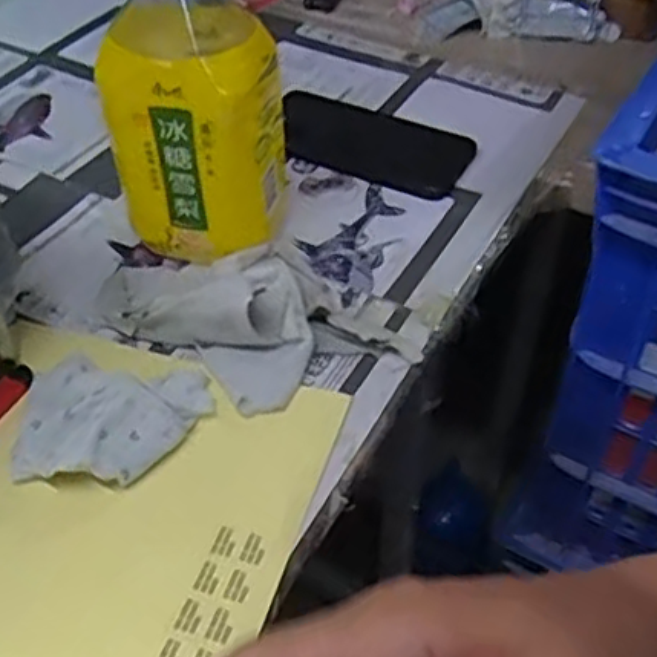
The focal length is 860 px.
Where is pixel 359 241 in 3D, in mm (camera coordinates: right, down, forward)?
(21, -59, 576)

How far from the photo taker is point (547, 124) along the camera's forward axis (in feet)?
2.249

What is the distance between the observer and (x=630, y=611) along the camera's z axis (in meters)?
0.251

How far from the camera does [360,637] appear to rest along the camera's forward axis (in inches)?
9.01

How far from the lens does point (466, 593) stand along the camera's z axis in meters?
0.246

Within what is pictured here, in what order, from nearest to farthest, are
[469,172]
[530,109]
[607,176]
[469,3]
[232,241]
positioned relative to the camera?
1. [607,176]
2. [232,241]
3. [469,172]
4. [530,109]
5. [469,3]

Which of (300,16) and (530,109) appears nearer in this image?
(530,109)

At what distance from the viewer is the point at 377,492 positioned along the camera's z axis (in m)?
0.944

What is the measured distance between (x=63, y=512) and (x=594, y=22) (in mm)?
619

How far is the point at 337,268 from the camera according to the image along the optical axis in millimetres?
556

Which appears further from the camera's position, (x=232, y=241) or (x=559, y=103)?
(x=559, y=103)

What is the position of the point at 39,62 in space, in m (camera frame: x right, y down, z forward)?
(-0.249, -0.229, 0.740)

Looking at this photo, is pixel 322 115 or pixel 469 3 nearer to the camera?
pixel 322 115

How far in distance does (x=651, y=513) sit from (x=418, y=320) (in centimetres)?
28.4

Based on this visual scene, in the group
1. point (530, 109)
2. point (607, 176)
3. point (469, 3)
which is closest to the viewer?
point (607, 176)

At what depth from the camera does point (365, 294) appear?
21.24 inches

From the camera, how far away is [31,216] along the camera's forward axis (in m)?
0.596

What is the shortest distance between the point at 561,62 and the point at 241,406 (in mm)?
471

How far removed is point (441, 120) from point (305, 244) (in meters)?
0.175

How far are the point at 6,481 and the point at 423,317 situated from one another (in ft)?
0.826

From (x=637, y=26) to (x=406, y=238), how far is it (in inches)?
14.76

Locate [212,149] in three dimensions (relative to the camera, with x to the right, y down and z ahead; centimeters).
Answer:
(-6.6, -10.2, 48.7)

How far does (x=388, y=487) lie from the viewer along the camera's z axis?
0.938 m
